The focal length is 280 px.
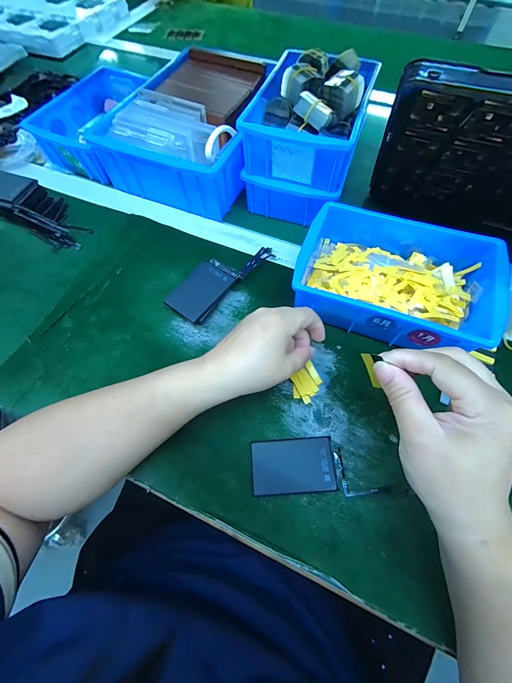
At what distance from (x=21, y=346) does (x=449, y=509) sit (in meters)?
0.427

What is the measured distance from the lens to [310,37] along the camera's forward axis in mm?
734

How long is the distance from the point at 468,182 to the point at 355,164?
20.1 centimetres

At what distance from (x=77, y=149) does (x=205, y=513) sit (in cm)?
52.1

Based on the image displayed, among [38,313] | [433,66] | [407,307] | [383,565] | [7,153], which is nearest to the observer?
[433,66]

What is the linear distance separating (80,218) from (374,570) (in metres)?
0.552

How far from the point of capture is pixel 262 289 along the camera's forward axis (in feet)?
1.215

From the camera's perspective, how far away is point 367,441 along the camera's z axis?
0.281 m

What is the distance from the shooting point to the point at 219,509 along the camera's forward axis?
0.840 ft

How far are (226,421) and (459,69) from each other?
0.336 metres

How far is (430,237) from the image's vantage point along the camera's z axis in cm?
33.4

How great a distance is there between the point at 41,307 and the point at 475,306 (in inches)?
19.66

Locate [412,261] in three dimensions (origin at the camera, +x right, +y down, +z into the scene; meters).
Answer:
(0.189, -0.097, 0.343)

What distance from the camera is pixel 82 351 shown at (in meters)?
0.328

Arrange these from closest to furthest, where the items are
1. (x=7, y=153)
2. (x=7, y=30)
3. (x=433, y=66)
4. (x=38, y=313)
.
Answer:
(x=433, y=66), (x=38, y=313), (x=7, y=153), (x=7, y=30)

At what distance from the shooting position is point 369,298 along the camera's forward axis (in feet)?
1.044

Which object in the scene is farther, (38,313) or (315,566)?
(38,313)

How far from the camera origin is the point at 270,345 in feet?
0.796

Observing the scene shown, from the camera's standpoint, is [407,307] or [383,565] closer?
[383,565]

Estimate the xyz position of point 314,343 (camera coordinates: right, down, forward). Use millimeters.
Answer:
(68, 2, 327)

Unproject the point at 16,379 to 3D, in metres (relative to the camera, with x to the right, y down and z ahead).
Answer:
(-0.263, 0.042, 0.311)

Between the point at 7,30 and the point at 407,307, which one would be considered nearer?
the point at 407,307

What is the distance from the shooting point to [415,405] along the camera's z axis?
7.02 inches
